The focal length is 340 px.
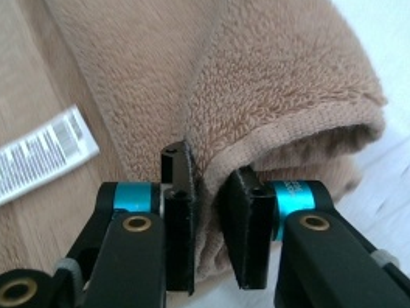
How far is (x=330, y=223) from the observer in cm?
7.2

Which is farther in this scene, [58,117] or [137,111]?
[58,117]

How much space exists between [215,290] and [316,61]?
8.9cm

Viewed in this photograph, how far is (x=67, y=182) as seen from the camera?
157 millimetres

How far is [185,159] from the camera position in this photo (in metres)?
0.093

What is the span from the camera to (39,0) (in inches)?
9.50

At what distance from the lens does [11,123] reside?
189mm

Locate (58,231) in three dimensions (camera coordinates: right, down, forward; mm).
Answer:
(-67, 35, 146)

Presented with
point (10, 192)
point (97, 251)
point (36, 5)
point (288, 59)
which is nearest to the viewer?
point (97, 251)

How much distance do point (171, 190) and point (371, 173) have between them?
9.7 cm

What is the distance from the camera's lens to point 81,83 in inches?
7.42

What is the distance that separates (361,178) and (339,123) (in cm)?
6.0

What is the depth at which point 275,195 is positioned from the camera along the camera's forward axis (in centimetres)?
7.9

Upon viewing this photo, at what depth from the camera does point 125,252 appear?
0.059 m

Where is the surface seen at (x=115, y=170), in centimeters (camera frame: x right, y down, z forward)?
(-4.2, 0.8, 15.6)

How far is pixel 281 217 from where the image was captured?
79mm

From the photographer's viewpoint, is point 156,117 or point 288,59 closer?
point 288,59

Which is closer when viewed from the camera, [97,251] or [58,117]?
[97,251]

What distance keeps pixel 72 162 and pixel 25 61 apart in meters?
0.102

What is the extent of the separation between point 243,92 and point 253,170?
0.022 metres

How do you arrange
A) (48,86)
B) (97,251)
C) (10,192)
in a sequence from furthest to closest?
(48,86), (10,192), (97,251)

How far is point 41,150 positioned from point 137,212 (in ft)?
0.390

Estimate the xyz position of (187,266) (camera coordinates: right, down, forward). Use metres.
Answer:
(-0.005, 0.027, 0.082)
